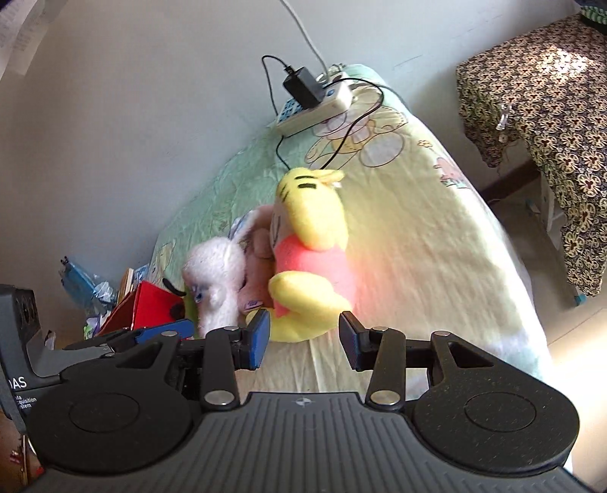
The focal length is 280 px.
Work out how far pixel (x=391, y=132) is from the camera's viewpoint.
Depth: 13.7 inches.
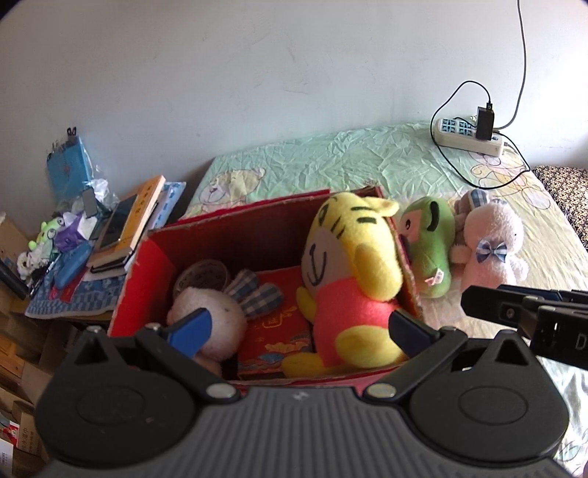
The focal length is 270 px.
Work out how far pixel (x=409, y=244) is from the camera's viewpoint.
Depth: 12.0 inches.
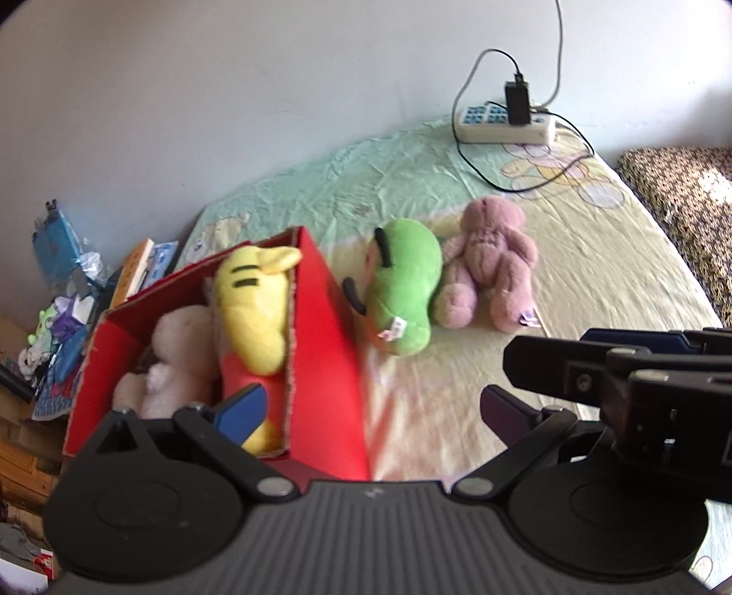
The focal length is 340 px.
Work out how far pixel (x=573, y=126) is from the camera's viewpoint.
Depth: 17.3 inches.
